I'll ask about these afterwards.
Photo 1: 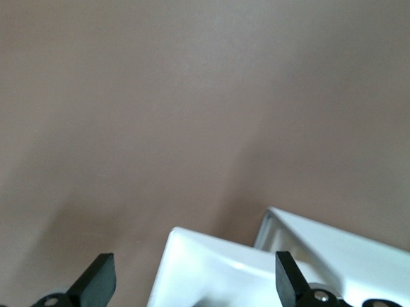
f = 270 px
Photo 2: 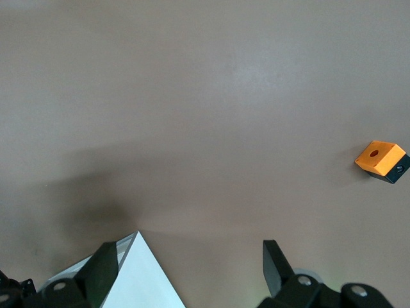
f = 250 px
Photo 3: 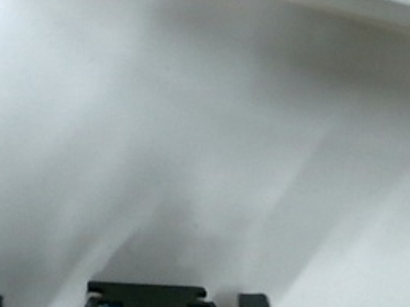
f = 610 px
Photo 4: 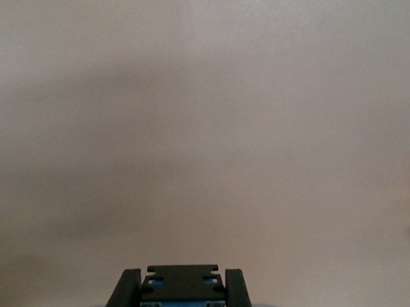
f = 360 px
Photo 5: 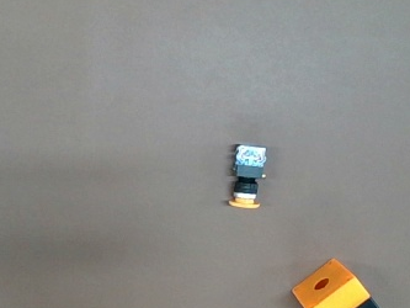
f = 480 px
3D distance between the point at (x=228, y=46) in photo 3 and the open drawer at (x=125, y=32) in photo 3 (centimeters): 2.6
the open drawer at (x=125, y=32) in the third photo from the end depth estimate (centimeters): 14.7
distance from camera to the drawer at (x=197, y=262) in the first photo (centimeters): 30.0
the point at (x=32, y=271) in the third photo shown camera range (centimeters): 15.7
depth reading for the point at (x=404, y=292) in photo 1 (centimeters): 25.1
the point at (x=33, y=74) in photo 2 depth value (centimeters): 56.9
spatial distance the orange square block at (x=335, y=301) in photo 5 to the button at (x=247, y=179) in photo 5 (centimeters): 18.2
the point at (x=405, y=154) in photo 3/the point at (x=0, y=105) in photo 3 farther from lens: point at (x=405, y=154) in photo 3
